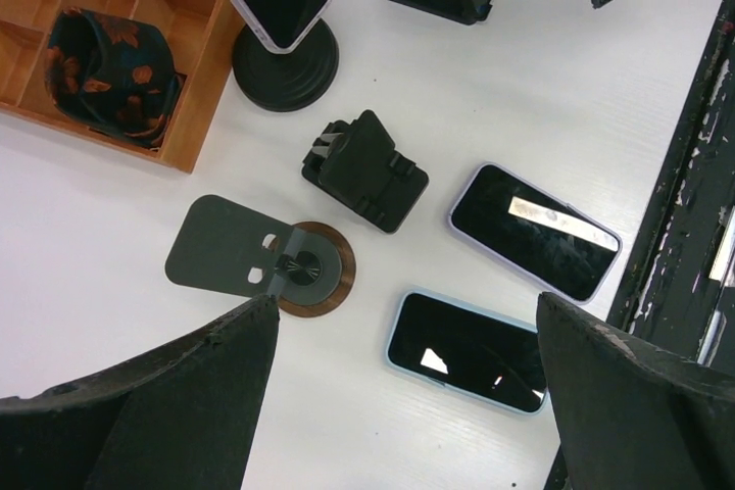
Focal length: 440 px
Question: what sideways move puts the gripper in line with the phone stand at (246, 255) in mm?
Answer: Left: 125 millimeters.

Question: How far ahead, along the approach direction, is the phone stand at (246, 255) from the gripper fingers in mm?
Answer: 133 millimeters.

